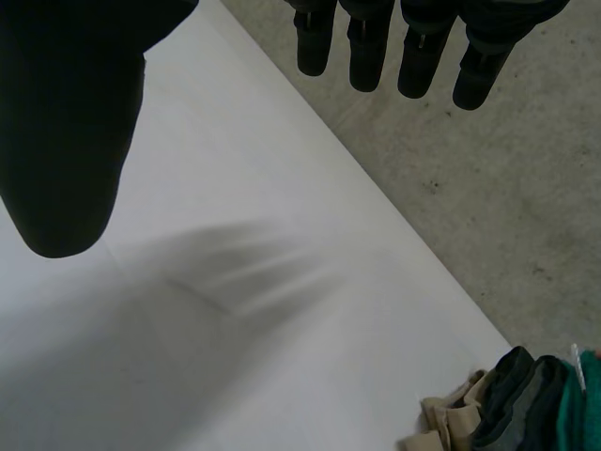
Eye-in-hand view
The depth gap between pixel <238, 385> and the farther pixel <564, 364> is four inches.
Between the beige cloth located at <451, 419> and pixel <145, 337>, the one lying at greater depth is the beige cloth located at <451, 419>.
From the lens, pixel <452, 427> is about nine inches away.
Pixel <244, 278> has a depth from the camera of ten inches.
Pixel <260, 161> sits fifteen inches from the camera.
